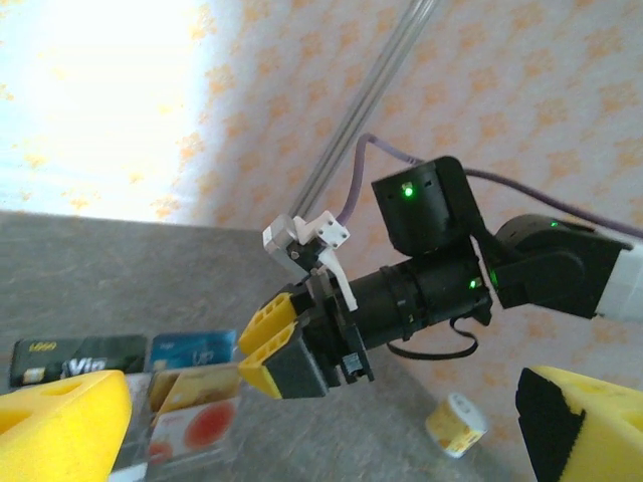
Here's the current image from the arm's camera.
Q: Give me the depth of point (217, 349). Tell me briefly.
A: Close to 393 mm.
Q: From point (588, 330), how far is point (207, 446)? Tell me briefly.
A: Around 608 mm, point to point.
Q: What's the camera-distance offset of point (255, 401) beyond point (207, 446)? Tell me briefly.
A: Depth difference is 115 mm.
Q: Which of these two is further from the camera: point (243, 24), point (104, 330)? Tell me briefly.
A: I'd go with point (243, 24).
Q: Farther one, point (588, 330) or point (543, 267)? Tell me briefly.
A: My answer is point (588, 330).
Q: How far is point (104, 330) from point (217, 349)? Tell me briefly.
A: ~168 mm
